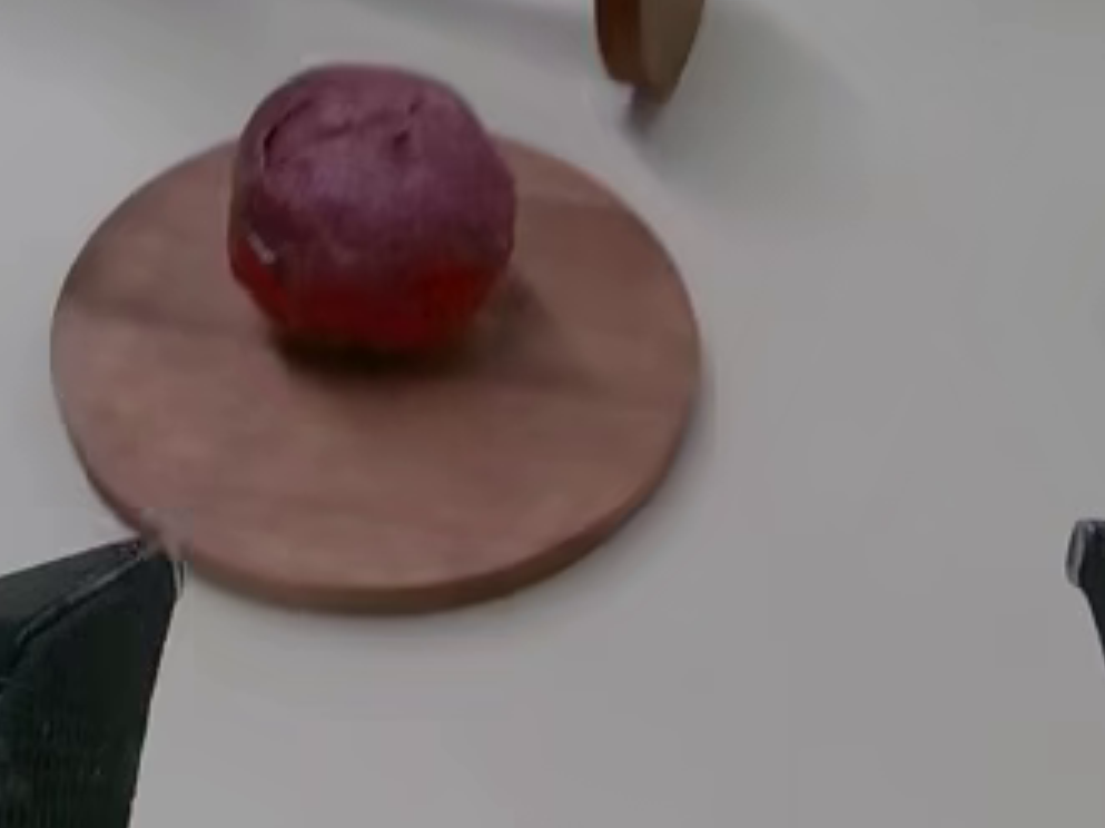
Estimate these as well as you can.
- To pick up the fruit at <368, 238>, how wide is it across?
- Close to 5.5 cm.
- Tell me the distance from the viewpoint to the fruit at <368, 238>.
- About 25.2 cm.
